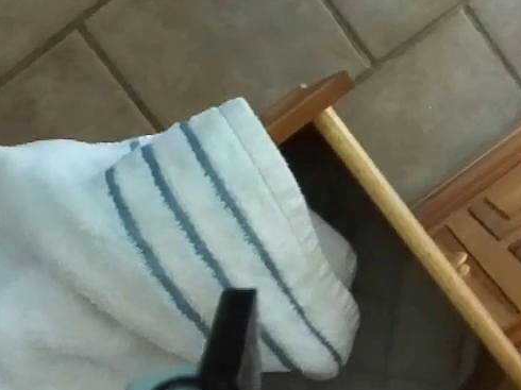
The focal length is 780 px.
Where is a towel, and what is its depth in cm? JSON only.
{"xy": [101, 235], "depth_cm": 38.8}
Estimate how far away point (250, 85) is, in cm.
113.5
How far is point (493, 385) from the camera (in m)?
0.53
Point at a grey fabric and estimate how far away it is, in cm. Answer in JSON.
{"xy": [408, 368], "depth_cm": 52.5}
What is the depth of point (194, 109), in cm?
114.1
